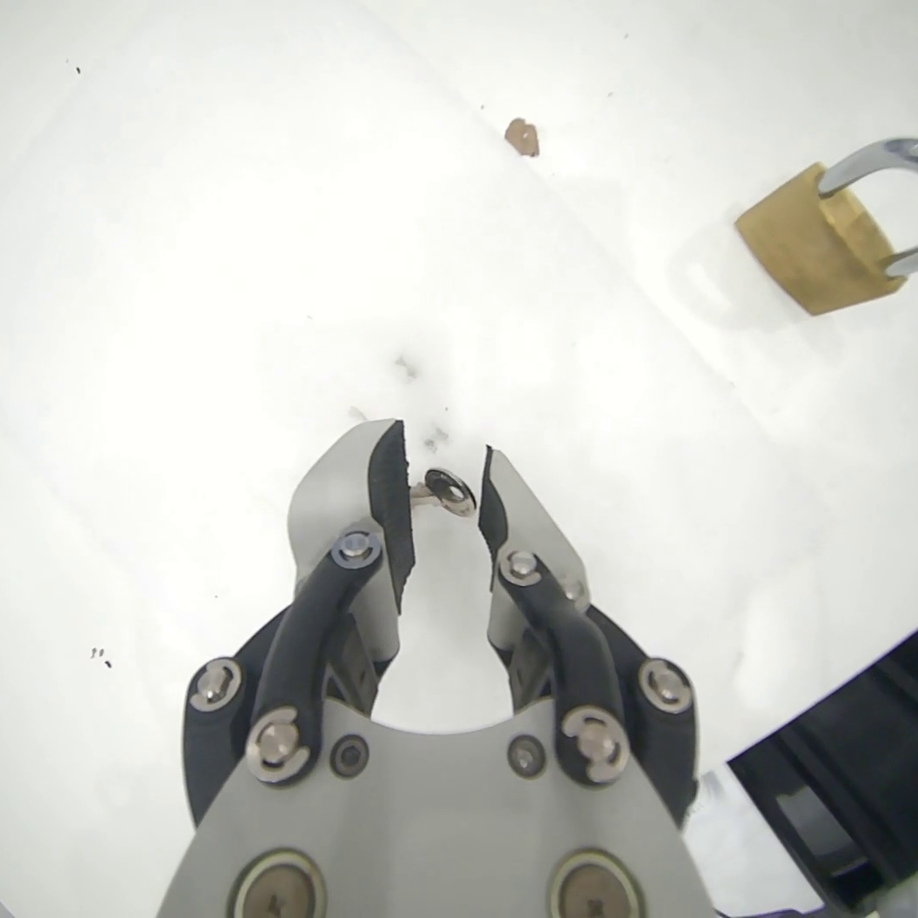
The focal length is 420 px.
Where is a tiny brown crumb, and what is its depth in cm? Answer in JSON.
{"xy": [522, 137], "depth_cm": 14.0}
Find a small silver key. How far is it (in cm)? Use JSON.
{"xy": [449, 492], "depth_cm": 14.3}
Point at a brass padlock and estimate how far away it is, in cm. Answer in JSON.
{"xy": [821, 252], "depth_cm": 12.0}
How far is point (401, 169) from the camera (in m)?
0.141
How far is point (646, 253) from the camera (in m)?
0.143
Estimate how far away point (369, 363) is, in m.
0.148
